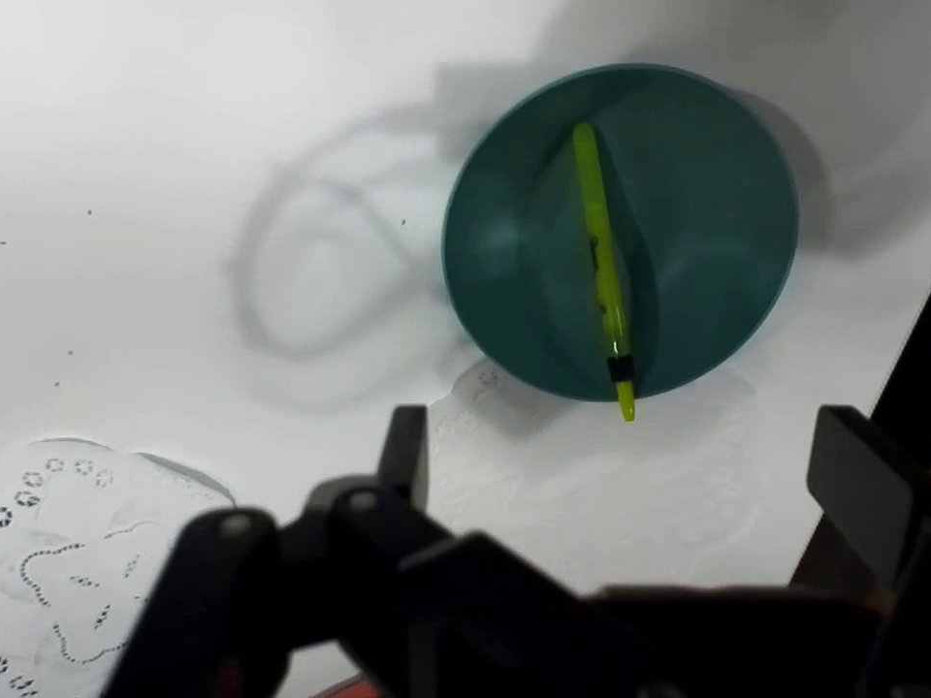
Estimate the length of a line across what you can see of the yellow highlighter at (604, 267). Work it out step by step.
Real size ≈ 16.6 cm
Edge pixels: (582, 122), (629, 420)
Size in the image = √((629 − 582)² + (420 − 122)²) = 302 px
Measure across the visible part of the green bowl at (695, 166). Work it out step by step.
Real size ≈ 17.2 cm
Edge pixels: (494, 359), (745, 108)
Size in the image = √((745 − 494)² + (359 − 108)²) = 355 px
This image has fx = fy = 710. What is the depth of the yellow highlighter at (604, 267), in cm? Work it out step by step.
Depth = focal length × real size / size in the image = 710 × 16.6 / 302 = 39.0 cm
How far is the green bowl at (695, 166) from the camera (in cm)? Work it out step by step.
Depth = focal length × real size / size in the image = 710 × 17.2 / 355 = 34.4 cm
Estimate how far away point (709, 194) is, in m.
0.387
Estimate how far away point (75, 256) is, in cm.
40.3
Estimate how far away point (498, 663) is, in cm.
8.1
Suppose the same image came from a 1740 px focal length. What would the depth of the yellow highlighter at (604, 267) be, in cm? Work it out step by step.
Depth = focal length × real size / size in the image = 1740 × 16.6 / 302 = 95.6 cm
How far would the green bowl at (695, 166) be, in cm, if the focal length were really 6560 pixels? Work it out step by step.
Depth = focal length × real size / size in the image = 6560 × 17.2 / 355 = 317.8 cm
